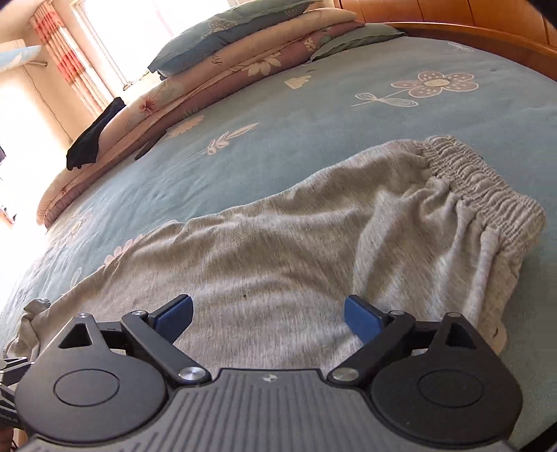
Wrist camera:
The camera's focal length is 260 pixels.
- The dark garment at pixel 94,136 further away than the pants at pixel 296,257?
A. No
B. Yes
- B.
- Kindly provide the distance between the gathered elastic waistband at pixel 480,184 and the pants at pixel 296,257.
A. 4 centimetres
B. 7 centimetres
C. 14 centimetres
- C.
- Point 201,408 and the dark garment at pixel 94,136: distance?
A. 28 centimetres
B. 120 centimetres
C. 58 centimetres
- B.
- Could you check which is nearer to the camera, the gathered elastic waistband at pixel 480,184 or point 401,136?
A. point 401,136
B. the gathered elastic waistband at pixel 480,184
- B.
- What's the spatial distance between point 401,136 and point 389,180?
A. 17 centimetres
B. 38 centimetres
C. 26 centimetres
D. 12 centimetres
- D.
